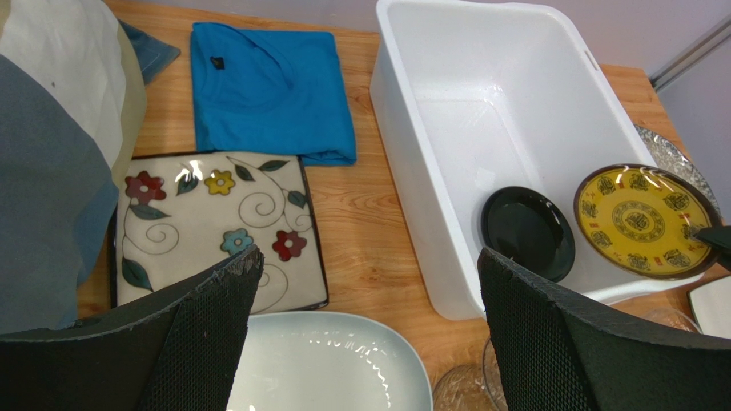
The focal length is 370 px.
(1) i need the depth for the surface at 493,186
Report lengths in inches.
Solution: Roughly 22.4 inches.
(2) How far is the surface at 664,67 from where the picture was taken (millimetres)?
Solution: Roughly 818 millimetres.
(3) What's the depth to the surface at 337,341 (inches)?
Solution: Roughly 16.0 inches.
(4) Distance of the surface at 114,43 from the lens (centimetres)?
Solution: Roughly 36.8 centimetres.
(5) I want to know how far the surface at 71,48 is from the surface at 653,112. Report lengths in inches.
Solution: Roughly 37.5 inches.
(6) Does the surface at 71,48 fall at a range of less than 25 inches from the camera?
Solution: Yes.
